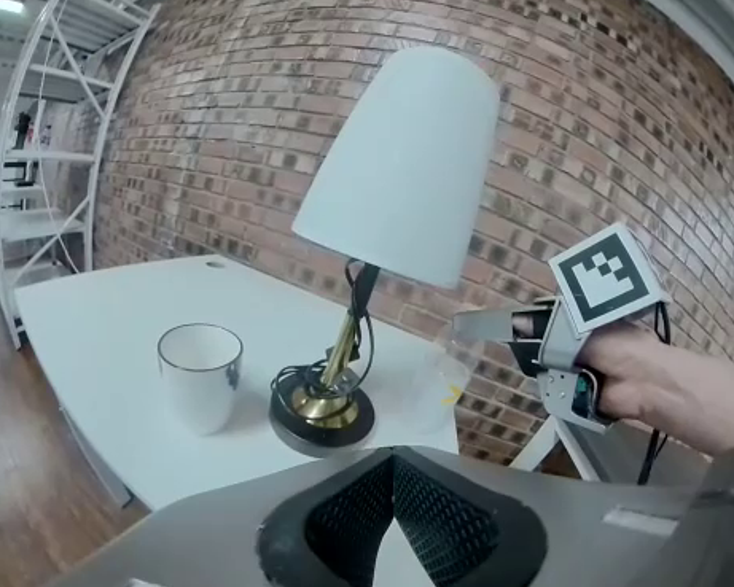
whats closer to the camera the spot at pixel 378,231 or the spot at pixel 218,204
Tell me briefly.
Pretty sure it's the spot at pixel 378,231.
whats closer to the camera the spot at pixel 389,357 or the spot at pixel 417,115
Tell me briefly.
Pretty sure it's the spot at pixel 417,115.
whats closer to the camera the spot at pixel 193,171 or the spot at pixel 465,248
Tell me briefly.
Pretty sure it's the spot at pixel 465,248.
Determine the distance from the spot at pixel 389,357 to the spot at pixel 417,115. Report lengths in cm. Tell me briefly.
Just about 43.2 cm.
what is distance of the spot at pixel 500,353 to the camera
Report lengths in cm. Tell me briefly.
Close to 60.1 cm.
